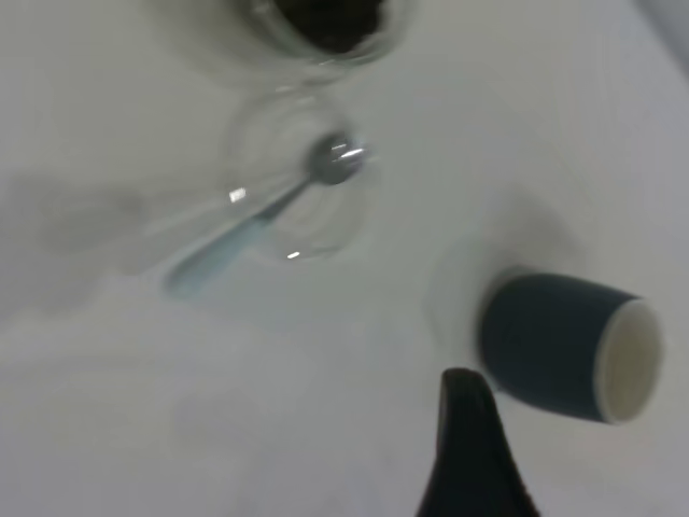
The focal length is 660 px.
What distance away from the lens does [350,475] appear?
0.400 m

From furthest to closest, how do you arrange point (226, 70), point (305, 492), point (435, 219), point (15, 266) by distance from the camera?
point (435, 219), point (305, 492), point (226, 70), point (15, 266)

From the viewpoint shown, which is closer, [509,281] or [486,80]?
[486,80]

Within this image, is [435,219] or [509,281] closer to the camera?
[435,219]

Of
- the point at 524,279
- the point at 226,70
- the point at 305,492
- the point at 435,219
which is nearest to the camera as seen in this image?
the point at 226,70

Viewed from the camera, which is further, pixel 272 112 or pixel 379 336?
pixel 379 336

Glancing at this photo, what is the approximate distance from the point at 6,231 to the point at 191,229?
7.8 cm

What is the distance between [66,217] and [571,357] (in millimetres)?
291

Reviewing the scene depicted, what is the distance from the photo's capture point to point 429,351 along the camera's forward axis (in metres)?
0.428

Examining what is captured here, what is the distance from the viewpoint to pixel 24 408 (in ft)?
0.935

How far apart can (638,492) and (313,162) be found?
488mm

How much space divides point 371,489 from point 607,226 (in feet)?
0.955

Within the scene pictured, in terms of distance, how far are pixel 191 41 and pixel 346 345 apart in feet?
0.603

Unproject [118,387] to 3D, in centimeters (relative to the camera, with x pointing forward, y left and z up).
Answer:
(30.8, 10.8, -5.6)

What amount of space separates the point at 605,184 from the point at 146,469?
1.324 feet

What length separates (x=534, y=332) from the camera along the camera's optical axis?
16.73 inches

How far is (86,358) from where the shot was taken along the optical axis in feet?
0.978

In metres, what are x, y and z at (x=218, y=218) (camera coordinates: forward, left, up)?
(0.326, 0.066, 0.024)

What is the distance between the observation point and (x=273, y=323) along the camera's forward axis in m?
0.353

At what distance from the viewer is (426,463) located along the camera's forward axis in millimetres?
94

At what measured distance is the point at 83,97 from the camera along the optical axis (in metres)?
0.283

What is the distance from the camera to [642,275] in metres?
0.585

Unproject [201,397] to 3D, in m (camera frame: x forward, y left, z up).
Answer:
(0.334, 0.076, -0.067)
